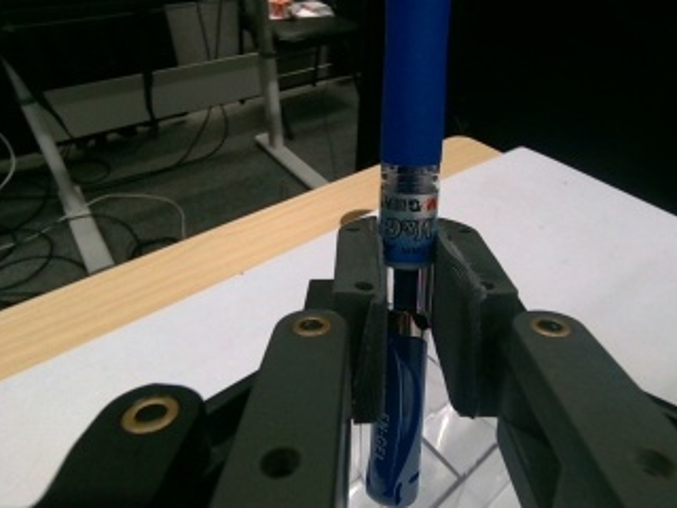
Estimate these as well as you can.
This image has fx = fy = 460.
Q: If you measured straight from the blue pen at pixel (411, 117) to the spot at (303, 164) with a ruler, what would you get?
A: 1.76 m
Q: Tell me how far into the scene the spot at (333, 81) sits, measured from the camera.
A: 2.51 m
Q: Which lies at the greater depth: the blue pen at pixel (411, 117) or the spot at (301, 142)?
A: The spot at (301, 142)
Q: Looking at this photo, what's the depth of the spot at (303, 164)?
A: 1.82 m
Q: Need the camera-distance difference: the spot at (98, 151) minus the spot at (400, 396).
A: 1.84 m
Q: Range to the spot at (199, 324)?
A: 0.36 m
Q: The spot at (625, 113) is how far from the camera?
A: 0.73 m
